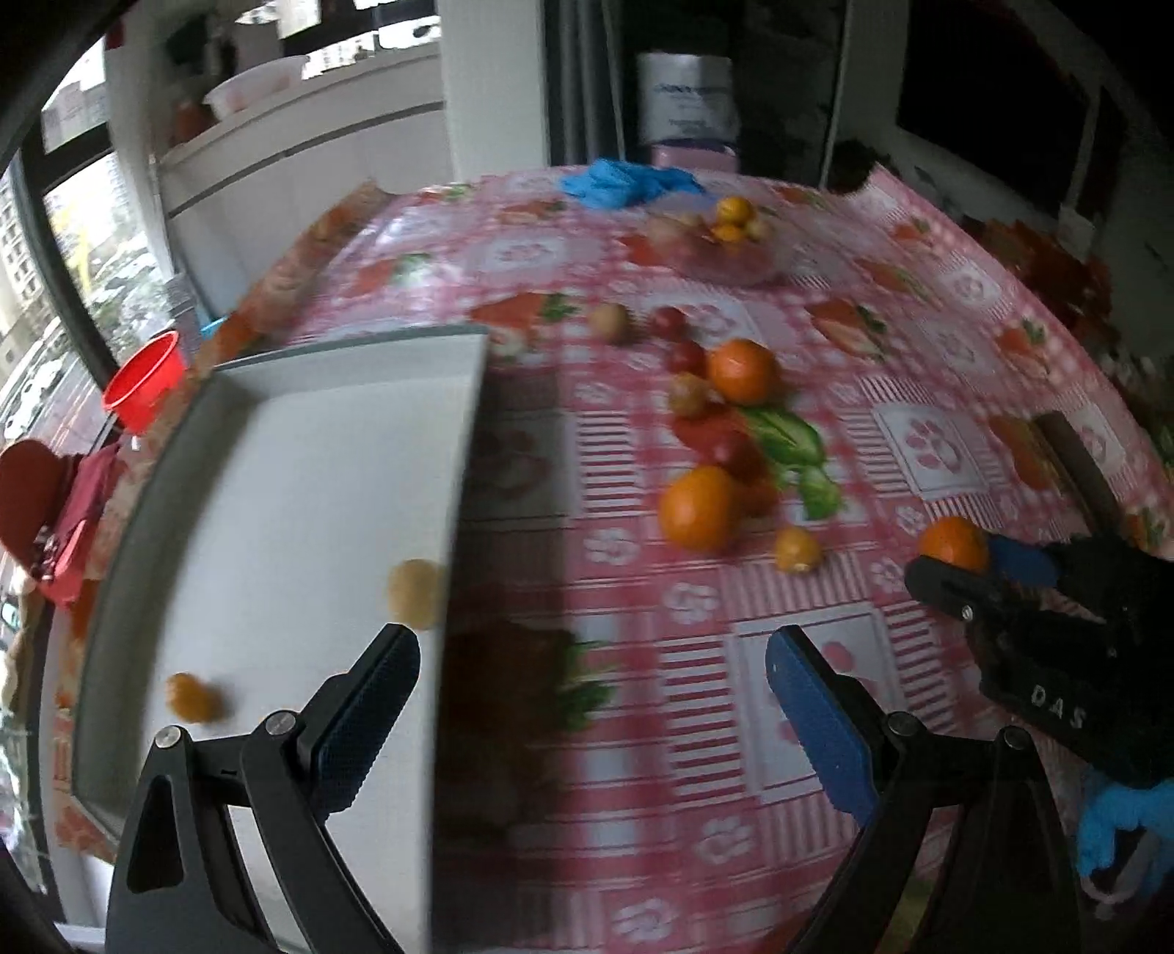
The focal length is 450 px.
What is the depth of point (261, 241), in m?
1.079
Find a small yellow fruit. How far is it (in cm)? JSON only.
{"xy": [797, 551], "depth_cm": 17.2}
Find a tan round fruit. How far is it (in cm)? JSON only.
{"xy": [417, 581], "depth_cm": 15.4}
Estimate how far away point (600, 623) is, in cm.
17.1
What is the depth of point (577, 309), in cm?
29.6
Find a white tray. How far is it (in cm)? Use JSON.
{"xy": [312, 468], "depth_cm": 21.4}
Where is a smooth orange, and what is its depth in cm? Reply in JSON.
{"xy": [698, 505], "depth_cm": 16.9}
